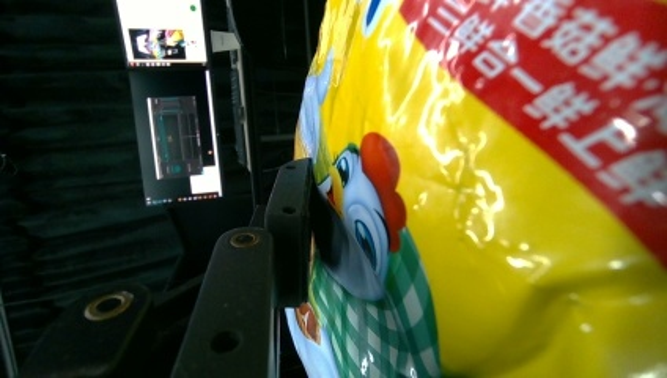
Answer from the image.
The real-world distance between the surface at (192, 150) and the surface at (153, 63) is approximately 0.51 m.
From the viewpoint of this photo, the surface at (142, 137) is 1.94 m away.
The depth of the surface at (153, 63) is 1.88 m.
Of the surface at (192, 150) and the surface at (395, 260), the one farther from the camera is the surface at (192, 150).
The surface at (214, 25) and the surface at (197, 211) are 1.14 m apart.
The front-to-back separation from the surface at (384, 205) back to the surface at (197, 211) is 2.16 m.
The camera is separated from the surface at (214, 25) by 1.94 m.
